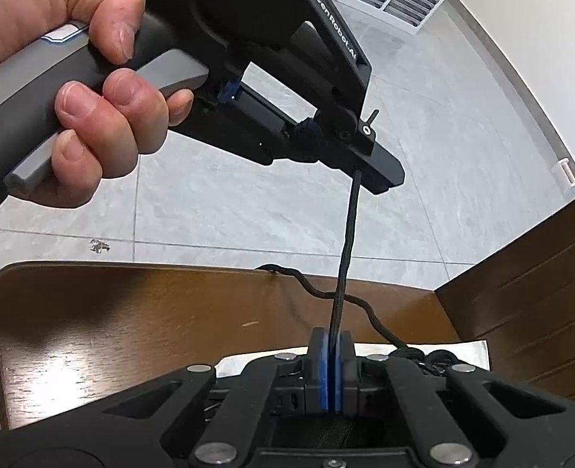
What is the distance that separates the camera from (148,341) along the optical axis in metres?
0.230

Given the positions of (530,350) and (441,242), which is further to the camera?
(441,242)

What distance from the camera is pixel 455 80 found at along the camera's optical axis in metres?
1.745

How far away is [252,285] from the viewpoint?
290 millimetres

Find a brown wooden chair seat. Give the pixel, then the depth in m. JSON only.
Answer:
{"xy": [121, 317], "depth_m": 0.230}

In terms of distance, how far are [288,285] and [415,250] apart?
0.783m

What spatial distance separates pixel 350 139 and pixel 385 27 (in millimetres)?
1865

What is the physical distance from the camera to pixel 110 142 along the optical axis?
126 mm

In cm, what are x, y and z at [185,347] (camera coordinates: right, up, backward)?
(-6.5, -7.0, -24.0)

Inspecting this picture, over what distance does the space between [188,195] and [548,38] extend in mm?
2520

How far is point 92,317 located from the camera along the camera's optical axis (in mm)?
221

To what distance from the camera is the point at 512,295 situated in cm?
30.6

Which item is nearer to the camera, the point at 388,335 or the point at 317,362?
the point at 317,362

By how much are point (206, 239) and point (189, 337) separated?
53.4 centimetres

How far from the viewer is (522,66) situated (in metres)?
2.192

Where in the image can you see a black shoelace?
[350, 230]

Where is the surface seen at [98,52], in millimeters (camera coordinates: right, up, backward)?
(-71, 66, -125)

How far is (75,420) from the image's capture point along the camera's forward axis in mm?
62

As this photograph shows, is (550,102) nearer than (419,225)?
No
